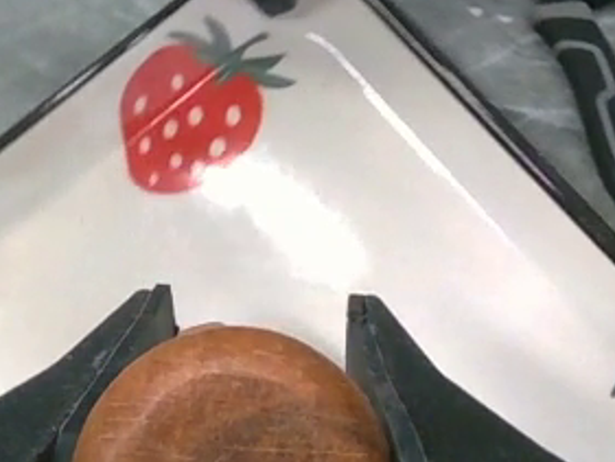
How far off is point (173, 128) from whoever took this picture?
~329 mm
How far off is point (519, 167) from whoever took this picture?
~322 mm
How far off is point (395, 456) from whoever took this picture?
~88 mm
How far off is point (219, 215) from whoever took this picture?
~321 mm
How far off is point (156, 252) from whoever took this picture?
~318 mm
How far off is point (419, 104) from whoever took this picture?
~328 mm
